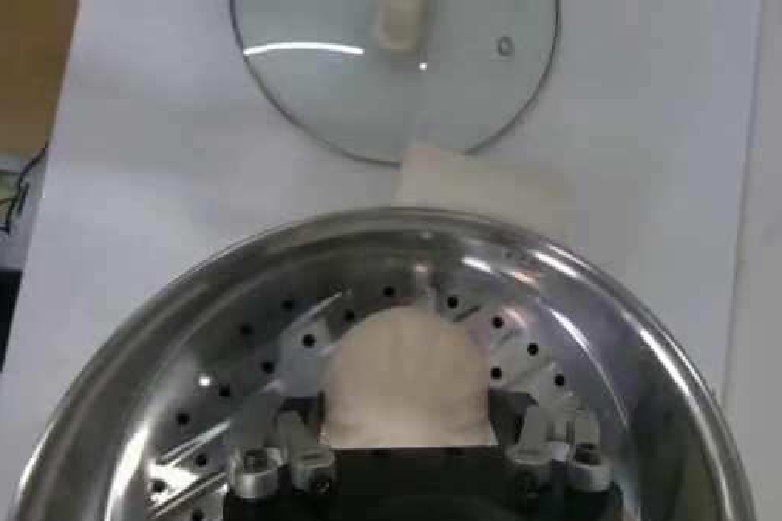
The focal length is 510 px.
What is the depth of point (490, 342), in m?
0.28
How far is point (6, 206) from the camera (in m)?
0.94
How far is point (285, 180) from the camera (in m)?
0.42
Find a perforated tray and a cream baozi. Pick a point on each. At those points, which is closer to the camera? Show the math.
Perforated tray: at (206, 405), depth ≈ 27.0 cm
Cream baozi: at (404, 370), depth ≈ 22.7 cm
Depths: 22.7 < 27.0
Answer: cream baozi
